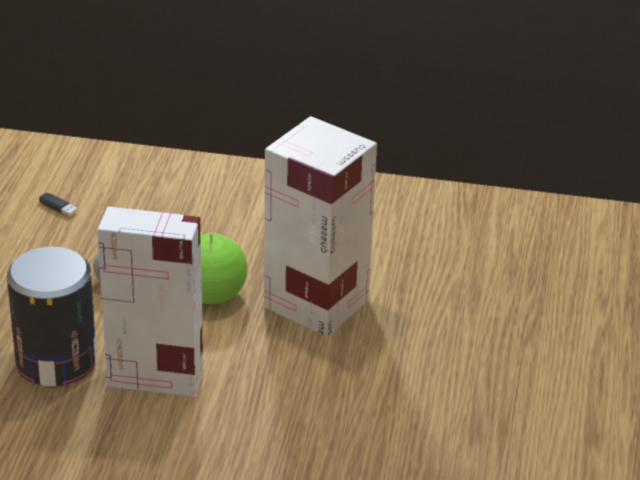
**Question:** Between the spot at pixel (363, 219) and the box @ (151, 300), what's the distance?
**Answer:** I'd say 0.23m.

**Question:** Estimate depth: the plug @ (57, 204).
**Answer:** Close to 1.82m.

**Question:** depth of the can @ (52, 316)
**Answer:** 1.55m or so.

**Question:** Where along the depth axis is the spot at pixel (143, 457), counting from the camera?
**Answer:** Approximately 1.53m.

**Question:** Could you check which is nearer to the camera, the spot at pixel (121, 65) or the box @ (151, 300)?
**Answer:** That would be the box @ (151, 300).

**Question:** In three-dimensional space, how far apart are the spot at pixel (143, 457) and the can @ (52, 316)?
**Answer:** About 0.15m apart.

